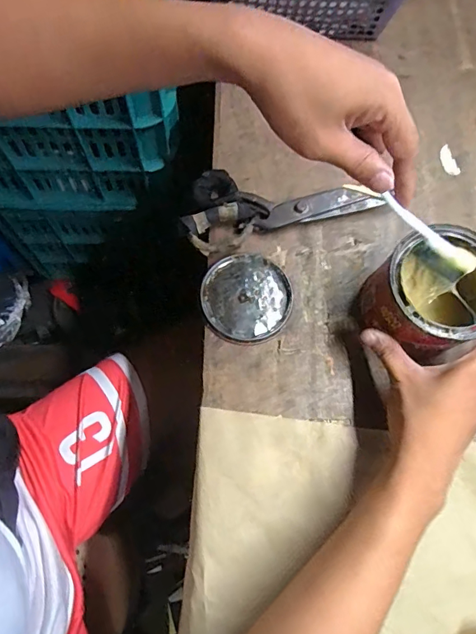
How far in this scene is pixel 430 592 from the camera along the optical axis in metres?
0.38

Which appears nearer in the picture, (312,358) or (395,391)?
(395,391)

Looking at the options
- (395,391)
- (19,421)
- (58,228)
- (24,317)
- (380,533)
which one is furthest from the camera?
(24,317)

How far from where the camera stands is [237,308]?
443mm

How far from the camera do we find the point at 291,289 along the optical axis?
0.45 metres

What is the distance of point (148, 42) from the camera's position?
27.9 centimetres

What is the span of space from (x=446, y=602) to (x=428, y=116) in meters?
0.51

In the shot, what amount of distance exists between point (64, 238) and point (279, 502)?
2.092ft

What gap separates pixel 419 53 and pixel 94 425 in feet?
2.00

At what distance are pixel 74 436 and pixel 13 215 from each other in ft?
1.29

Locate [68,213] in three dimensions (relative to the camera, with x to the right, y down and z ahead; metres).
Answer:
(-0.279, -0.168, 0.721)

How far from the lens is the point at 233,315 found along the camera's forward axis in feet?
1.44

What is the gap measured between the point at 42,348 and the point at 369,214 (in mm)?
710

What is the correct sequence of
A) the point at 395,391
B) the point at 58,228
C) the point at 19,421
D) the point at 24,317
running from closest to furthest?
the point at 395,391 → the point at 19,421 → the point at 58,228 → the point at 24,317

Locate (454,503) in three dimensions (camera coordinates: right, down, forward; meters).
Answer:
(0.200, 0.174, 0.401)

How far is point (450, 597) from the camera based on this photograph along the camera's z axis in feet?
1.23

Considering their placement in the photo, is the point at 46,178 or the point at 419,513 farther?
the point at 46,178

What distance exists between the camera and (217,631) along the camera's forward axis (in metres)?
0.34

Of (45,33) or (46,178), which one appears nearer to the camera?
(45,33)

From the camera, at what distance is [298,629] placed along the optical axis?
296mm

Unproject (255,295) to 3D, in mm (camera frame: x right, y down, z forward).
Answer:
(17, -21, 448)

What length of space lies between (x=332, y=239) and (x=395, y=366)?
0.527 feet

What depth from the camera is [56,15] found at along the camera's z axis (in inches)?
10.82
